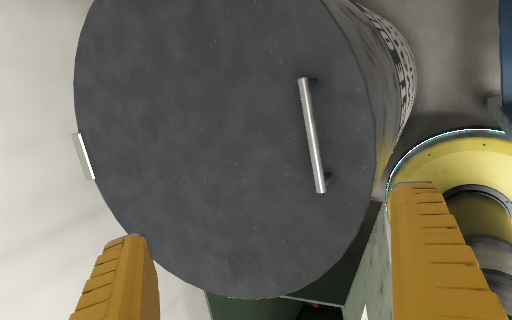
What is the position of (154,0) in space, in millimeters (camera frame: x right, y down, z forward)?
(-146, -230, 468)

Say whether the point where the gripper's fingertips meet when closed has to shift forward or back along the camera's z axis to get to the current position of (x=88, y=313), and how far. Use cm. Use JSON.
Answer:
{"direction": "back", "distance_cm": 6.4}

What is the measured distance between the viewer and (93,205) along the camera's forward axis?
847 mm

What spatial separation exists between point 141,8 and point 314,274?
46.9 centimetres

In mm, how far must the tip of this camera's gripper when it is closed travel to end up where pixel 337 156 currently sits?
262

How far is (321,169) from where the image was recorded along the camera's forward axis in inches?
14.83

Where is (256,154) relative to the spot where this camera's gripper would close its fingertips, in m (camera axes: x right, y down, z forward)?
(-0.006, -0.045, 0.296)

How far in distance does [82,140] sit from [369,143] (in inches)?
21.52

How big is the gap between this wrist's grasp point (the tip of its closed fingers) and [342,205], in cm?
27.8

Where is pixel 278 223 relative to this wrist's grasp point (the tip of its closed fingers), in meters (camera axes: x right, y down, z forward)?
(0.027, 0.057, 0.313)

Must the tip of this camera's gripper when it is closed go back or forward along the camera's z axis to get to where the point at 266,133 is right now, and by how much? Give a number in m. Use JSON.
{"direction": "forward", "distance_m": 0.279}

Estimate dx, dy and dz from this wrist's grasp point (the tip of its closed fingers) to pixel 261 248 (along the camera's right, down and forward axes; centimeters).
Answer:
(0.2, 10.1, 34.3)

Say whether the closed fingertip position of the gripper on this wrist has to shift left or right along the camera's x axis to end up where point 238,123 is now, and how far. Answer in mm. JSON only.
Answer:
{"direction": "left", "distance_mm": 31}

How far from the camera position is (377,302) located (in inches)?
42.79

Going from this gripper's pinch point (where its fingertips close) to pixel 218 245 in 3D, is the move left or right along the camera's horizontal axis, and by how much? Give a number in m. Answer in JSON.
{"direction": "left", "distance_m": 0.070}

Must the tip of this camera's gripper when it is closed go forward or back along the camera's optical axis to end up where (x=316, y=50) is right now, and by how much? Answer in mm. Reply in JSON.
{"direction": "forward", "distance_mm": 215}

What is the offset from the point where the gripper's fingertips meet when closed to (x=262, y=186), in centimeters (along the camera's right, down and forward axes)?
(0.3, 0.2, 30.8)

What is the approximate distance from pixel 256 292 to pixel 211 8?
1.442 ft

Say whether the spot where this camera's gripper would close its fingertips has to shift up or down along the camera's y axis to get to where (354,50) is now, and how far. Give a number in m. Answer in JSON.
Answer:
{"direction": "up", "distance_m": 0.161}

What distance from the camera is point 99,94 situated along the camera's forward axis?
22.96 inches
